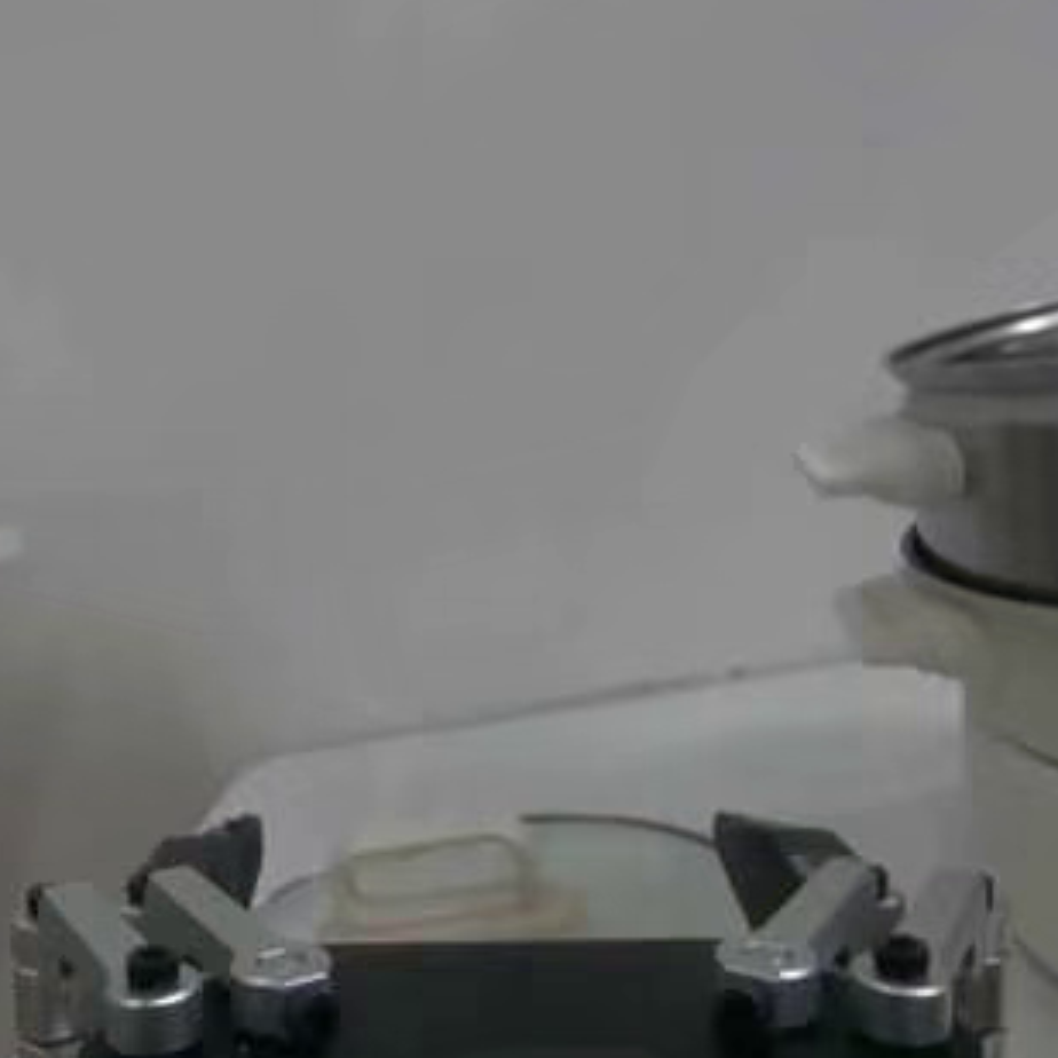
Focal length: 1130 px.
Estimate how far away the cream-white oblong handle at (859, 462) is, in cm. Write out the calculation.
Real size ≈ 5.4 cm
Edge pixels: (798, 462), (963, 462)
Apparent size = 963 − 798 = 165 px
Depth = focal length × real size / apparent size = 1130 × 5.4 / 165 = 37.0 cm
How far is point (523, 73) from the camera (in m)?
0.714
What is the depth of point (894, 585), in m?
0.419
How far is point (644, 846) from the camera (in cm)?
56.4
